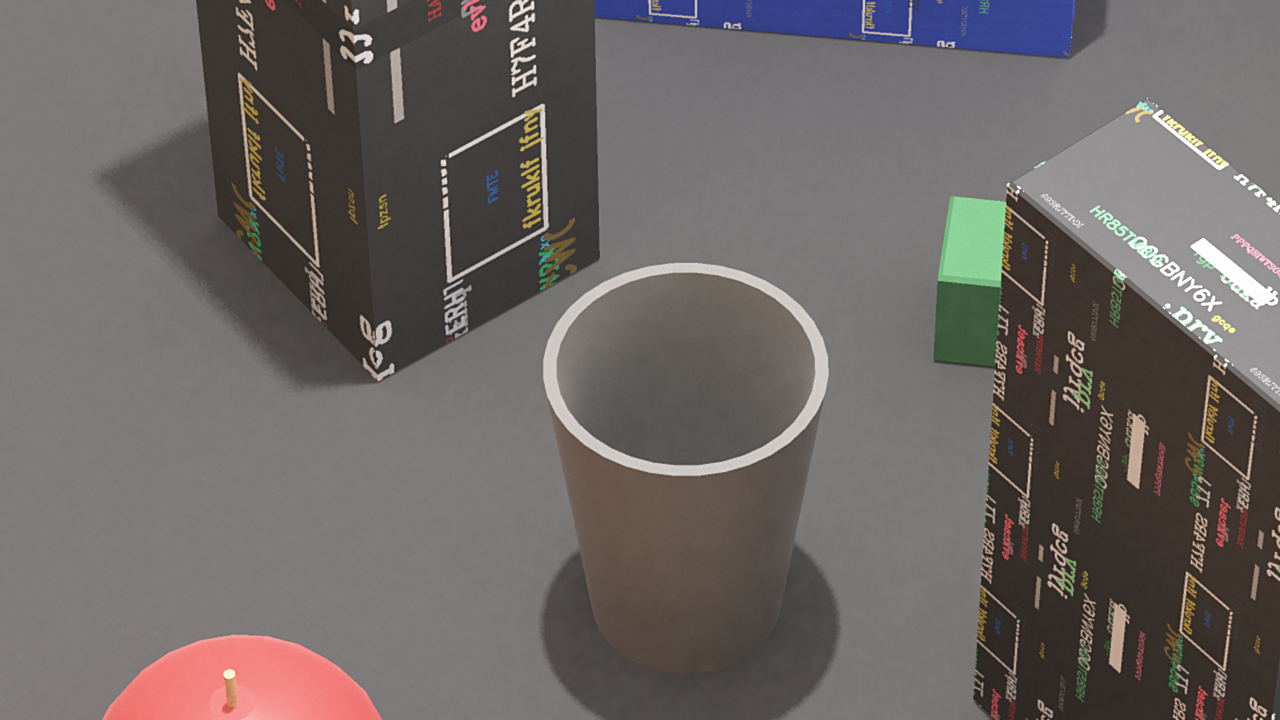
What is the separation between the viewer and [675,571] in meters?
1.167

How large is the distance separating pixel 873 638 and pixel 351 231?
0.162 meters

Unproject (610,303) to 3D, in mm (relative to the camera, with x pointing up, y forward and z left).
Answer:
(13, 1175, 7)

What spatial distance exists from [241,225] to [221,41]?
0.065 metres

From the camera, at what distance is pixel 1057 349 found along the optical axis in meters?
1.083

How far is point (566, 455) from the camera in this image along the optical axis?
115.8 centimetres

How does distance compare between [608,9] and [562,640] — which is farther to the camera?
[608,9]

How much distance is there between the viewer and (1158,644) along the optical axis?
43.74 inches

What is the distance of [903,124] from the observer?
1.326 metres

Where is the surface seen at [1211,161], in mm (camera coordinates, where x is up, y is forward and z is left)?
(42, 1069, -121)

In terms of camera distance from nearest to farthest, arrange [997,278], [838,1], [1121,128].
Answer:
[1121,128], [997,278], [838,1]

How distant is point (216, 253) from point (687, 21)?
0.481 ft

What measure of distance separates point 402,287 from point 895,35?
0.172 meters

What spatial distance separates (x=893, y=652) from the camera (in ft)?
3.962

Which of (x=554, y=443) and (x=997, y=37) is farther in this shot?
(x=997, y=37)

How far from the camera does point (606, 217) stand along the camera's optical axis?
1.304m

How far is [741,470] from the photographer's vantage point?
3.732 feet
